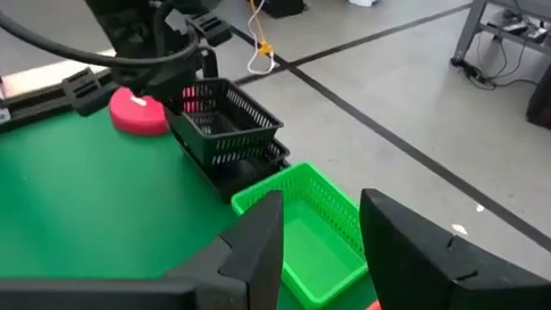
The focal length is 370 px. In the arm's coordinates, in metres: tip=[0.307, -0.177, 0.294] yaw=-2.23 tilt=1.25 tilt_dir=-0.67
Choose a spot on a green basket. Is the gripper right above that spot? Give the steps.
Green basket: pixel (325, 264)
Where the gripper would land: below the picture
Error right in the picture ≈ 0.041 m
Error up in the picture ≈ 0.163 m
Picture right, in the arm's axes = (cos(yaw), sin(yaw)) = (cos(-2.23), sin(-2.23)) = (-0.612, -0.790)
Picture up, in the arm's axes = (-sin(yaw), cos(yaw)) = (0.790, -0.612)
Move = error right × picture right + error up × picture up = 0.041 × (-0.612, -0.790) + 0.163 × (0.790, -0.612) = (0.104, -0.132) m
Target = tip + move = (0.307, -0.177) + (0.104, -0.132) = (0.411, -0.309) m
Distance to move = √(0.104² + (-0.132)²) = 0.168 m
Lined up (within 0.02 m)? 0.168 ≥ 0.02, so no
